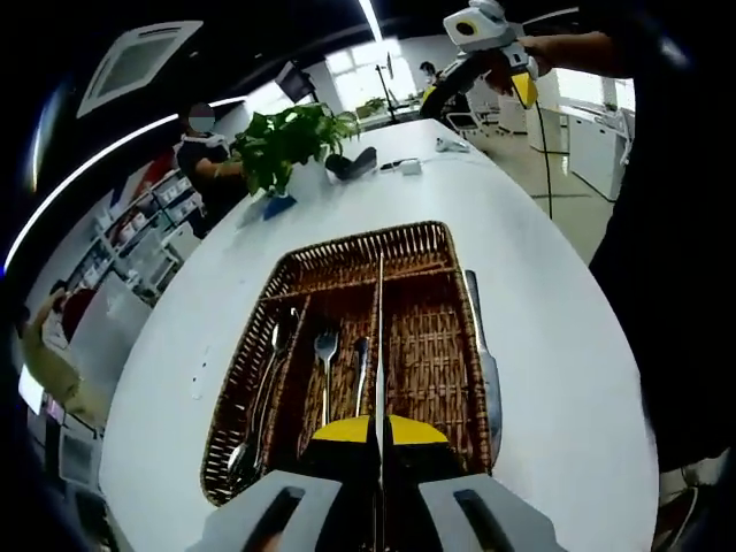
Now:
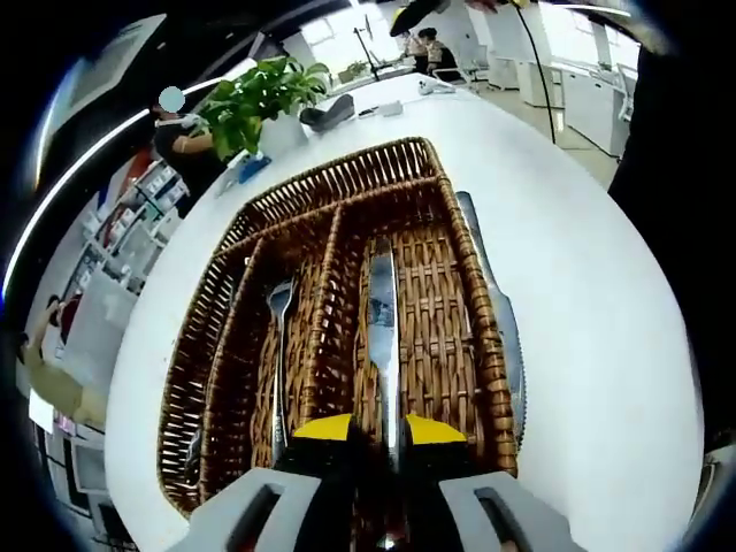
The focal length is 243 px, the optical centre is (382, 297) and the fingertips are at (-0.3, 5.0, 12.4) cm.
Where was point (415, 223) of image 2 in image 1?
[432, 297]
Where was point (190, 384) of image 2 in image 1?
[235, 406]
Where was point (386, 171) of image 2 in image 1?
[410, 246]
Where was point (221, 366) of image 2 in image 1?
[280, 396]
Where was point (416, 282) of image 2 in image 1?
[431, 344]
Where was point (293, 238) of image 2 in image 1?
[333, 296]
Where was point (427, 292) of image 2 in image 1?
[438, 353]
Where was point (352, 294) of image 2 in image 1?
[385, 351]
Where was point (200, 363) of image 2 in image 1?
[245, 390]
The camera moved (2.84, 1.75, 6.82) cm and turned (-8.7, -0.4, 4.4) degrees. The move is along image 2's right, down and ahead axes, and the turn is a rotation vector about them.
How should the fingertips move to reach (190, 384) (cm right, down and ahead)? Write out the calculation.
In image 1: (235, 406)
Lens distortion: too large to triangulate
Depth by eye ≈ 16.6 cm
Right of the camera ≈ -18.2 cm
Down from the camera ≈ 8.2 cm
From the fingertips = (right, down, depth) - fingertips = (-18.2, 8.2, 16.6) - (-0.3, 5.0, 12.4) = (-17.9, 3.2, 4.2) cm
Is that point where the fingertips would close? no
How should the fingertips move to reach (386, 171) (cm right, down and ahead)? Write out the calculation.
In image 1: (410, 246)
Lens distortion: too large to triangulate
Depth by eye ≈ 24.5 cm
Right of the camera ≈ 0.5 cm
Down from the camera ≈ -14.1 cm
From the fingertips = (right, down, depth) - fingertips = (0.5, -14.1, 24.5) - (-0.3, 5.0, 12.4) = (0.8, -19.1, 12.1) cm
Is that point where the fingertips would close? no
